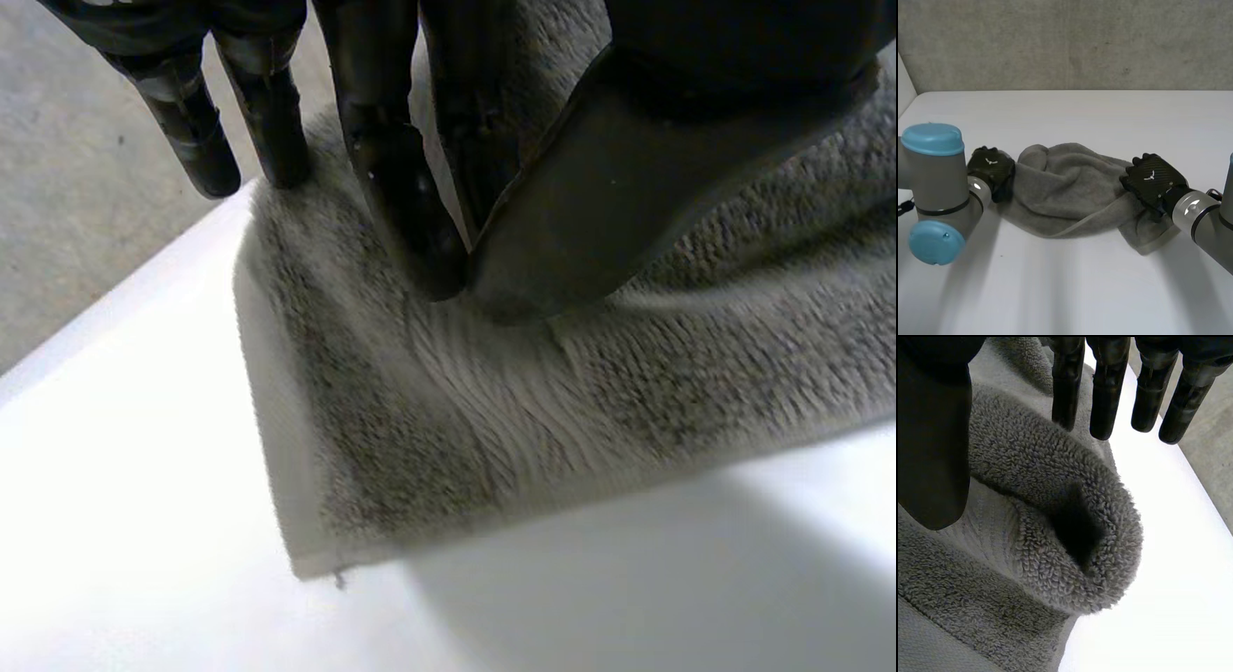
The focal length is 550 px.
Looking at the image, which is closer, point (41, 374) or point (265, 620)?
point (265, 620)

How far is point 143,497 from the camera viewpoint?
23.4cm

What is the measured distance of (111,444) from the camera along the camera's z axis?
0.287 meters

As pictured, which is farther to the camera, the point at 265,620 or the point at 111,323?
the point at 111,323

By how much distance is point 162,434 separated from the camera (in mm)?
265

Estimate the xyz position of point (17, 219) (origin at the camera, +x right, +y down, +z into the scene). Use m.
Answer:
(-0.403, -0.113, 0.508)

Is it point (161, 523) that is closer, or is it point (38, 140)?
point (161, 523)

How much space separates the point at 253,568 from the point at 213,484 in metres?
0.054

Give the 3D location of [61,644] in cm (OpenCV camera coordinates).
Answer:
(-13.9, 10.9, 19.6)

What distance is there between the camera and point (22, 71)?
0.472 meters

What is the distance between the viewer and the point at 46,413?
0.377 meters

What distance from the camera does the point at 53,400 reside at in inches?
15.24

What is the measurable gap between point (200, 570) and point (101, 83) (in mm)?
504

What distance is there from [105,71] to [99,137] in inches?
2.36

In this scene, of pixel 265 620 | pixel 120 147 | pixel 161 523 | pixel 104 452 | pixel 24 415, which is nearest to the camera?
pixel 265 620

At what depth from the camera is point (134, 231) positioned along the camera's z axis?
55.6 centimetres

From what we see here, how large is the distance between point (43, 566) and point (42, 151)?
0.425m

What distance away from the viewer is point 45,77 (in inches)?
18.90

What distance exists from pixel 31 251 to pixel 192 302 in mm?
266

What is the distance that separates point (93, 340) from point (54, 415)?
104 mm

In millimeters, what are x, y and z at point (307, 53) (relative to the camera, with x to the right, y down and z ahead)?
(-148, -300, 570)

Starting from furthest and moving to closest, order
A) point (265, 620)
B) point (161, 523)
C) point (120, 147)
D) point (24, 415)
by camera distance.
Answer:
point (120, 147), point (24, 415), point (161, 523), point (265, 620)

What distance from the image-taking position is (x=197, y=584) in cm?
18.1
